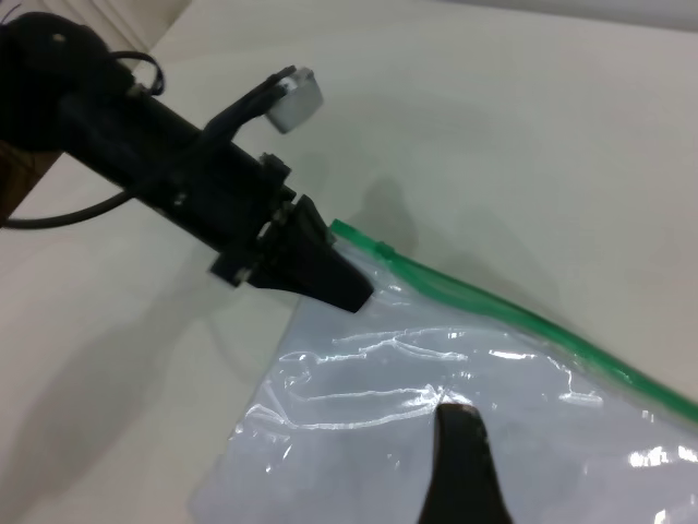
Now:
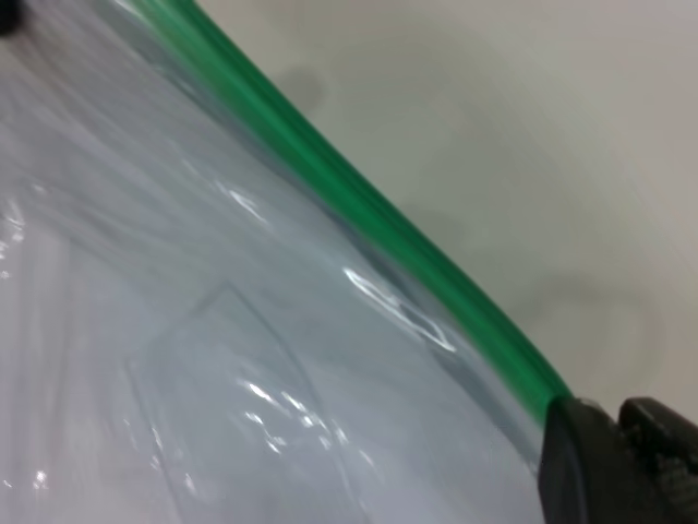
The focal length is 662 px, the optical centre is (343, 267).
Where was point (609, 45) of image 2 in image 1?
[584, 90]
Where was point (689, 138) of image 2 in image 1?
[645, 126]
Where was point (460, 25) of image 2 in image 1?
[493, 104]
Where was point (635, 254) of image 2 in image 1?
[635, 194]
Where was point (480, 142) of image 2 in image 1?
[529, 164]
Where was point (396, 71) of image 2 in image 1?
[464, 140]
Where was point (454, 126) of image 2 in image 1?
[510, 159]
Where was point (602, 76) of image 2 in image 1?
[586, 108]
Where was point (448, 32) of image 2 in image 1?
[487, 110]
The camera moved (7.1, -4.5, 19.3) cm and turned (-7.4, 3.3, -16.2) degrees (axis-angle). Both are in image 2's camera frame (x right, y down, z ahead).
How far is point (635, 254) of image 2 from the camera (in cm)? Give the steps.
Same point in image 1: (635, 194)
Lens distortion: small
Corrected for the turn = (635, 194) rotated by (7.4, -3.3, 16.2) degrees = (615, 189)
Parallax in y = 189 − 254 = -65 px
Pixels from centre = 189 − 267 = -78 px
Depth = (focal length × move down − pixels from centre × move ahead) ÷ parallax = (662 × (-4.5) − (-78) × 19.3) ÷ (-65) = (-2979 − (-1505.4)) ÷ (-65) = -1473.6 ÷ (-65) = 22.7 cm
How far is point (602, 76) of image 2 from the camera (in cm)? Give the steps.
Same point in image 1: (586, 108)
Lens distortion: small
Corrected for the turn = (586, 108) rotated by (7.4, -3.3, 16.2) degrees = (598, 91)
Parallax in y = 91 − 76 = 15 px
Pixels from centre = 91 − 267 = -176 px
Depth = (focal length × move down − pixels from centre × move ahead) ÷ parallax = (662 × (-4.5) − (-176) × 19.3) ÷ 15 = (-2979 − (-3396.8)) ÷ 15 = 417.8 ÷ 15 = 27.9 cm
